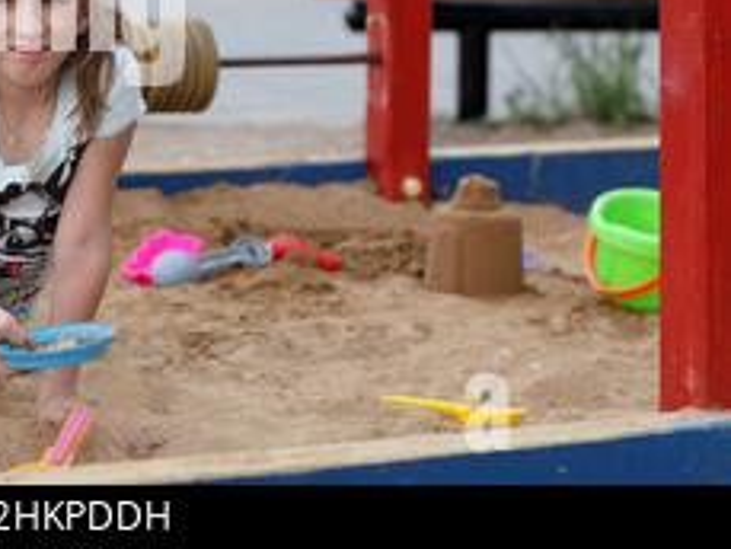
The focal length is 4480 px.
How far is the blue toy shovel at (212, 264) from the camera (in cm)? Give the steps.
Endpoints: (150, 272), (273, 250)
Actual span ≈ 23.8 cm
Apparent span = √((273 - 150)² + (272 - 250)²) = 125 px
Depth = focal length · actual span / apparent span = 4480 · 23.8 / 125 = 853.0 cm
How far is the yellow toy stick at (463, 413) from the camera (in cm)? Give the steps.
Endpoints: (384, 401), (524, 416)
Actual span ≈ 20.7 cm
Apparent span = √((524 - 384)² + (416 - 401)²) = 141 px
Depth = focal length · actual span / apparent span = 4480 · 20.7 / 141 = 657.7 cm
